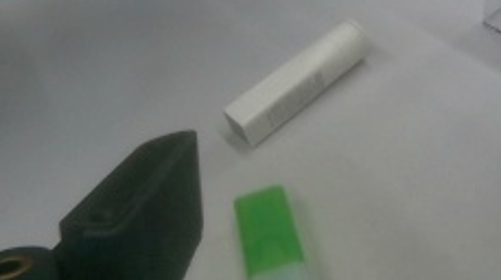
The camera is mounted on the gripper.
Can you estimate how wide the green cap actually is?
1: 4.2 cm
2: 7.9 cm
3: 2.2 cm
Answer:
3: 2.2 cm
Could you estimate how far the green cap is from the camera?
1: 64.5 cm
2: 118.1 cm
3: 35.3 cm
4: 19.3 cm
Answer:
4: 19.3 cm
